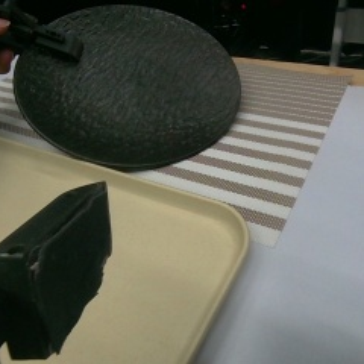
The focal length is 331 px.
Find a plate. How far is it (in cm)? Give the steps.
Location: (132, 84)
Edges: (17, 59), (237, 114)
Apparent span = sqrt((237 - 17)^2 + (114 - 59)^2) = 227 px
True span ≈ 21.2 cm
Distance from the camera = focal length * true span / apparent span = 331 * 21.2 / 227 = 30.9 cm
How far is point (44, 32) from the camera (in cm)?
31.1
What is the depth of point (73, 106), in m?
0.302
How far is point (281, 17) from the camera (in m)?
1.623
